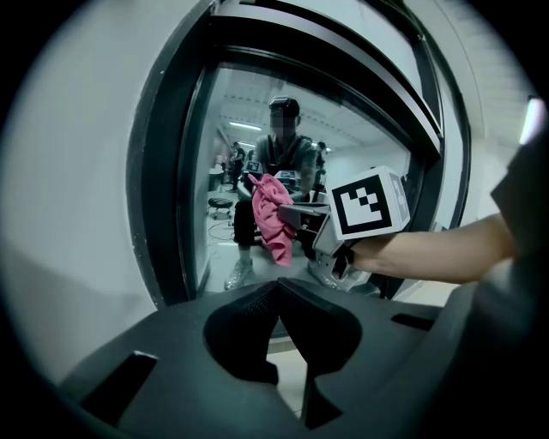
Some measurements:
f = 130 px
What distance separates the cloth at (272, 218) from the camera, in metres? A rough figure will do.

About 0.24 m.

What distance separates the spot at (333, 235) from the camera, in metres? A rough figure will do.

About 0.15 m.

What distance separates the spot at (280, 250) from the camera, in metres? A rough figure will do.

About 0.23 m.

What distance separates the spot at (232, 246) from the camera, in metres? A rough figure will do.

About 1.03 m.

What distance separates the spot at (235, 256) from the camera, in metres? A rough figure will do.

About 0.91 m.

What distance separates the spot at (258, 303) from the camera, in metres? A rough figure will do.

About 0.07 m.

